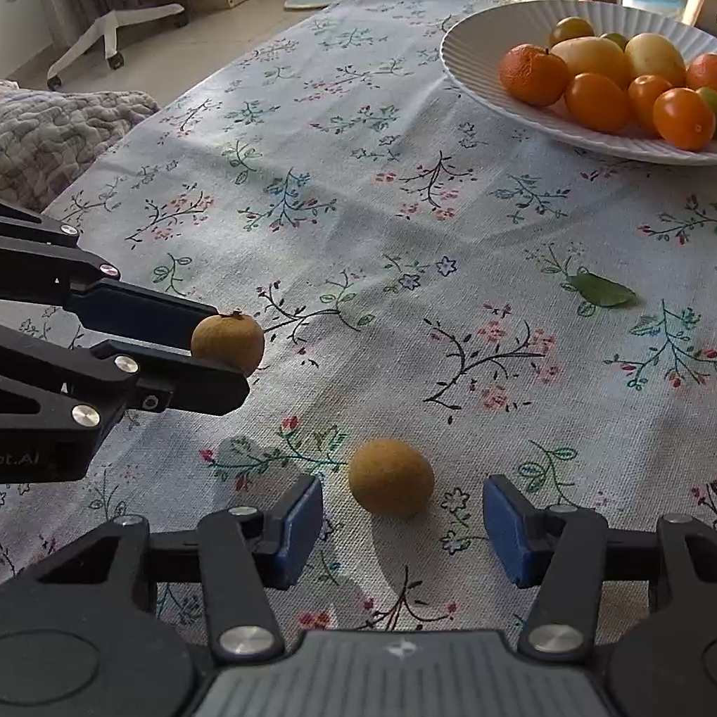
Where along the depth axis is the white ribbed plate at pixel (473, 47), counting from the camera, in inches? 10.9
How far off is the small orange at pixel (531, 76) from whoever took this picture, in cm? 23.7
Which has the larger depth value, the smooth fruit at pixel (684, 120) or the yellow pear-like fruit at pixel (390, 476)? smooth fruit
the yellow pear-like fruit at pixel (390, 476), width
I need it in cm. 2.7
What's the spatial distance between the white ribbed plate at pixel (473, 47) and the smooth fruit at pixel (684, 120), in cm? 14.3
